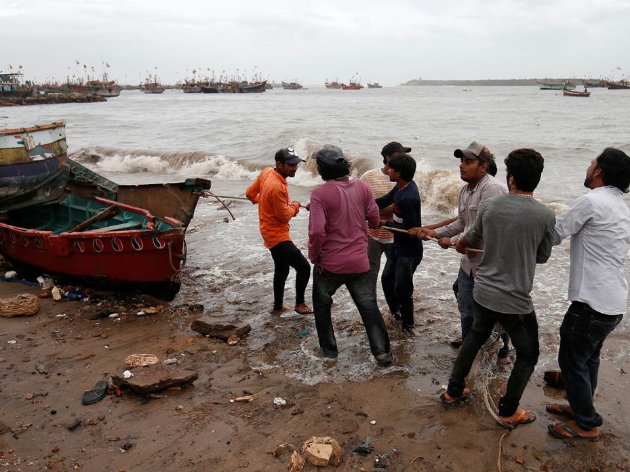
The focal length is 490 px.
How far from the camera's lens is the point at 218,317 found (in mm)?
5301

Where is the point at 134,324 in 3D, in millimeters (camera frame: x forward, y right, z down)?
(5118, -1900, 928)

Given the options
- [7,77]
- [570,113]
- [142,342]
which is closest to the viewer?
[142,342]

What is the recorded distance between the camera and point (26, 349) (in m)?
4.50

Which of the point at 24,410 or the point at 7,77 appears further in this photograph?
the point at 7,77

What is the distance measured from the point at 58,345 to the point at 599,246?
4.54m

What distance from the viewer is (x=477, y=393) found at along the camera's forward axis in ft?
11.7

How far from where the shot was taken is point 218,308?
18.2 feet

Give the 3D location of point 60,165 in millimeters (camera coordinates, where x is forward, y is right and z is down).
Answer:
(6971, -3657, -1011)

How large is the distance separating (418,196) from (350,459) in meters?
2.13

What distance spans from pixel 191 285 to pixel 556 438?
449 cm

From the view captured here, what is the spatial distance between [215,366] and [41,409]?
1.31 metres

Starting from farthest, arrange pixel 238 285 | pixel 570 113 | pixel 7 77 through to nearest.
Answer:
pixel 7 77 > pixel 570 113 > pixel 238 285

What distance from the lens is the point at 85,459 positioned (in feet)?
9.90

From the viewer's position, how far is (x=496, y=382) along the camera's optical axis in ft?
12.6

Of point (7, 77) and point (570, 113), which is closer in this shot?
point (570, 113)

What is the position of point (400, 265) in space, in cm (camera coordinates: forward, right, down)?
(432, 76, 26)

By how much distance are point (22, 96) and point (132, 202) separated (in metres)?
70.0

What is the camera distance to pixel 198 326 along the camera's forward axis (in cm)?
480

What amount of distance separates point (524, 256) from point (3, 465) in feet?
10.9

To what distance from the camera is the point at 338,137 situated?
72.5 feet

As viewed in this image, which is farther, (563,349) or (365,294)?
(365,294)

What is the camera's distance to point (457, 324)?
4944mm
